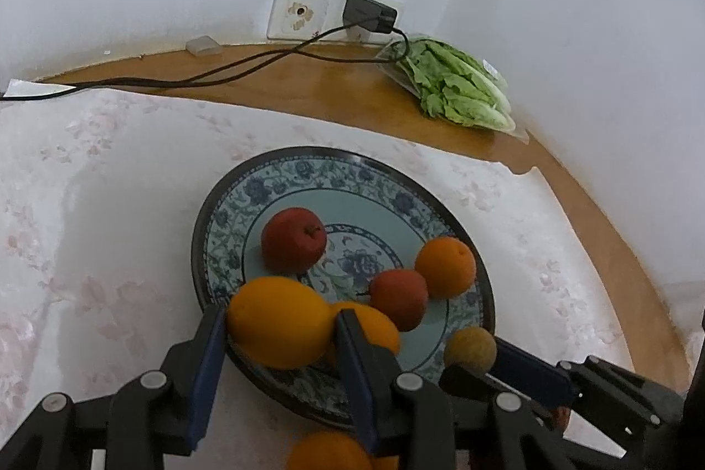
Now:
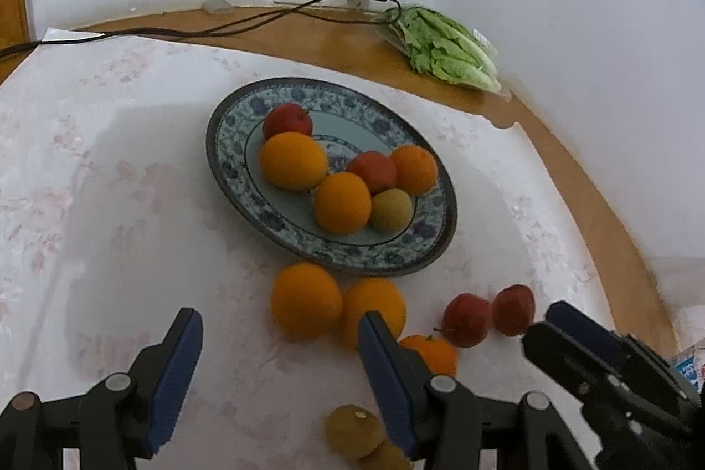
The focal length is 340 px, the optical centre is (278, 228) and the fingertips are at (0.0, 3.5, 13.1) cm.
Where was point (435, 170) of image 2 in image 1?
[473, 266]
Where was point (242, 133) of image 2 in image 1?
[238, 235]
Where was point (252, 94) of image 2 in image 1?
[248, 175]
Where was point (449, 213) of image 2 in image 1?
[486, 311]
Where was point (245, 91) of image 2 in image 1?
[239, 172]
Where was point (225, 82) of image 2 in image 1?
[212, 150]
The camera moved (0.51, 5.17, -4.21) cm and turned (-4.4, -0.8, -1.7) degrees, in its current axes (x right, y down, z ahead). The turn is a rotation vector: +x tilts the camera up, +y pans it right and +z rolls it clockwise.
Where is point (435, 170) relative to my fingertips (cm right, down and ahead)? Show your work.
Match in image 1: (473, 266)
Lens distortion: too large to triangulate
Depth by eye ≈ 21.0 cm
Right of the camera ≈ 10.6 cm
Down from the camera ≈ -3.9 cm
From the fingertips = (right, down, depth) − fingertips = (10.6, -3.9, 21.0) − (0.0, 3.5, 13.1) = (10.6, -7.4, 7.9) cm
Is that point where the fingertips would close? no
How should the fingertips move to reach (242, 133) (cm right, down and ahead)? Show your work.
Match in image 1: (238, 235)
Lens distortion: small
Corrected for the turn = (238, 235) rotated by (4.4, 0.8, 1.7) degrees = (243, 208)
Disparity in y = 208 − 133 = 75 px
Pixels from centre = 208 − 228 = -20 px
Depth = (focal length × move down − pixels from centre × move ahead) ÷ disparity = (340 × 5.17 − (-20) × (-4.21)) ÷ 75 = (1757.8 − 84.2) ÷ 75 = 1673.6 ÷ 75 = 22.3 cm
Right of the camera = (x − centre x) × depth ÷ focal length = (242 − 278) × 22.3 ÷ 340 = -2.4 cm
Down from the camera = (y − centre y) × depth ÷ focal length = (133 − 228) × 22.3 ÷ 340 = -6.2 cm
From the fingertips = (right, down, depth) − fingertips = (-2.4, -6.2, 22.3) − (0.0, 3.5, 13.1) = (-2.4, -9.7, 9.2) cm
Is that point where the fingertips would close? no
